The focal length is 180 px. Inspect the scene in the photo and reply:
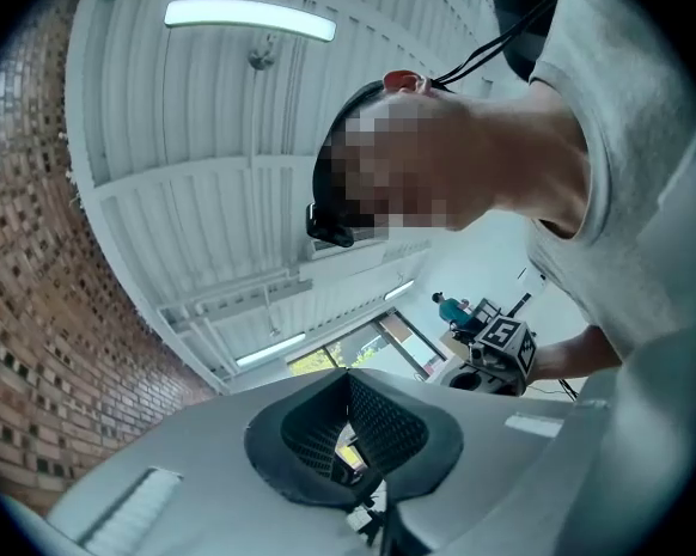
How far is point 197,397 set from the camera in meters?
1.498

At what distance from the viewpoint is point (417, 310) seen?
4.726 m

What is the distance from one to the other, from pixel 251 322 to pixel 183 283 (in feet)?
3.916

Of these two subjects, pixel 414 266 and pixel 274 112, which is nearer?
pixel 274 112

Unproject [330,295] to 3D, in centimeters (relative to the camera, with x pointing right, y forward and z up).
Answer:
(-32.2, 334.3, -33.8)

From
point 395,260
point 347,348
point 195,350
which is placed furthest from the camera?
point 347,348

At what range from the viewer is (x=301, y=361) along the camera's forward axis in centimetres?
359.5

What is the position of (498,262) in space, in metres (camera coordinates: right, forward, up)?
(3.125, 3.165, 0.303)

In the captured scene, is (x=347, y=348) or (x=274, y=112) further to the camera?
(x=347, y=348)

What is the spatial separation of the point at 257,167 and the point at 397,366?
4461 mm

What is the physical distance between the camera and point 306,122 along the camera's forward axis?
135.3cm

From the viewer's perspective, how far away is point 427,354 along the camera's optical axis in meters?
3.936

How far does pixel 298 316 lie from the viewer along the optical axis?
10.249 feet

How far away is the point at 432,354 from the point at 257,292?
397.2 centimetres

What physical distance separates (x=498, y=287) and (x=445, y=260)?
1.373 metres

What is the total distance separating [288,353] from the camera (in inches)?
134.98

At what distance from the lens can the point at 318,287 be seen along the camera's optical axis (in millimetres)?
2582

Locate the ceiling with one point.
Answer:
[190,109]
